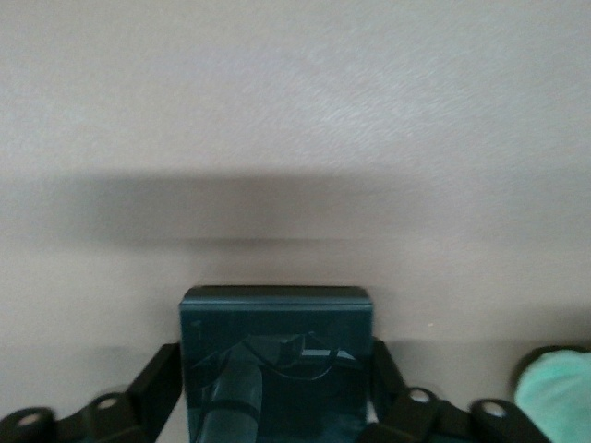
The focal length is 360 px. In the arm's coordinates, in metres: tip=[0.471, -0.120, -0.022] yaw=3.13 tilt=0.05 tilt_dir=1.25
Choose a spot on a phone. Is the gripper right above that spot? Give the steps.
Phone: pixel (275, 360)
Spot straight below the gripper: (274, 352)
Error right in the image ~ 0.003 m
Error up in the image ~ 0.014 m (as if seen from straight overhead; perspective puts the point's pixel below the landing spot)
Image right, in the arm's axes = (cos(yaw), sin(yaw)) = (cos(3.13), sin(3.13)) = (-1.000, 0.012)
Image up, in the arm's axes = (-sin(yaw), cos(yaw)) = (-0.012, -1.000)
Move = error right * image right + error up * image up = 0.003 * (-1.000, 0.012) + 0.014 * (-0.012, -1.000) = (-0.003, -0.014) m
Goal = tip + move = (0.471, -0.120) + (-0.003, -0.014) = (0.468, -0.134) m
Length of the move = sqrt((-0.003)**2 + (-0.014)**2) = 0.014 m
Lined up (within 0.02 m)? 0.014 < 0.02, so yes
